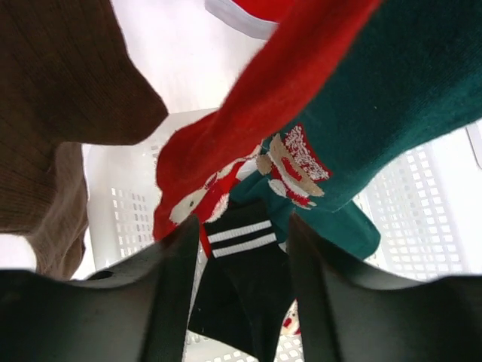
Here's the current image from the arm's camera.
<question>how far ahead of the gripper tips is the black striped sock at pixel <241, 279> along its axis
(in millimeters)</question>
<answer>28 millimeters</answer>
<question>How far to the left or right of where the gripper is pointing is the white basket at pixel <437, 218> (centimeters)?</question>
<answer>21.2 centimeters to the right</answer>
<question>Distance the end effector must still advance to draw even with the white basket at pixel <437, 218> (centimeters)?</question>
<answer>9.2 centimeters</answer>
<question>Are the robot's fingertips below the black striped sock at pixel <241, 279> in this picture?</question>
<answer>no</answer>
